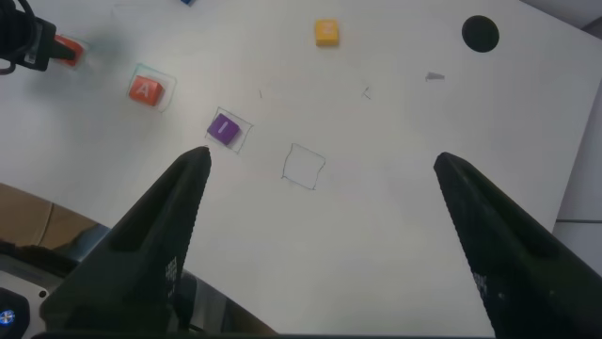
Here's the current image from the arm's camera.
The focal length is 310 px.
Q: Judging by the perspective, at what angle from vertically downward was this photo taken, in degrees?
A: 9°
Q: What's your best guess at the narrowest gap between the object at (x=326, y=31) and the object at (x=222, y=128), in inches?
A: 6 inches
